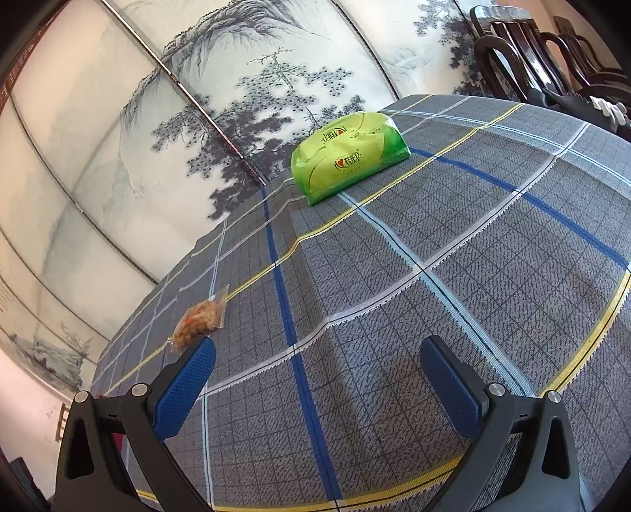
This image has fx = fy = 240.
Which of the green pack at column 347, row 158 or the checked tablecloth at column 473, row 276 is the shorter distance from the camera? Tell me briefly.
The checked tablecloth is in front.
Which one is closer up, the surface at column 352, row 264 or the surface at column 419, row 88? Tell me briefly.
the surface at column 352, row 264
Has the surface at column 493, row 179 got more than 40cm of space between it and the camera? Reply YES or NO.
NO
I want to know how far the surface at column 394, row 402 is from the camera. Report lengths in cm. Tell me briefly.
About 10.3cm.
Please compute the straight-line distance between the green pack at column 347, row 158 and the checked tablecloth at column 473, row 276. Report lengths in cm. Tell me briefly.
Roughly 18.3cm in a straight line.
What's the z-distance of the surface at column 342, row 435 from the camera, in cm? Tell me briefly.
10.4cm.
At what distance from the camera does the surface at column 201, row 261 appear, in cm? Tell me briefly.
Estimated at 41.0cm.
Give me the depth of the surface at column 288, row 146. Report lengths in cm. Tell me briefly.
The surface at column 288, row 146 sits about 58.5cm away.
